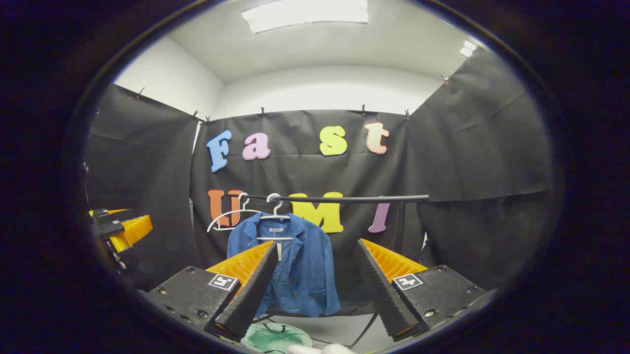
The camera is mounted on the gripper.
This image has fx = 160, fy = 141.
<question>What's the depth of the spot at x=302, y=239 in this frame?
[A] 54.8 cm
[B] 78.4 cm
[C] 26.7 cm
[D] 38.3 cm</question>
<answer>A</answer>
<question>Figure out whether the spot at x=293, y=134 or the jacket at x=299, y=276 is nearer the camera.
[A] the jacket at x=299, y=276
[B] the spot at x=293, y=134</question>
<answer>A</answer>
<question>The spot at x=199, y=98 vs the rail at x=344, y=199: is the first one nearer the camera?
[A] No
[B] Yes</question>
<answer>A</answer>
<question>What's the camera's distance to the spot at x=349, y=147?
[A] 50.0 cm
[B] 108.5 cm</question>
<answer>B</answer>
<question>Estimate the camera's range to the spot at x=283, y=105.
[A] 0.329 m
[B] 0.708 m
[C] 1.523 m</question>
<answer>C</answer>
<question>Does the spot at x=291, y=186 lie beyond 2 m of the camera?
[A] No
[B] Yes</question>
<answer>A</answer>
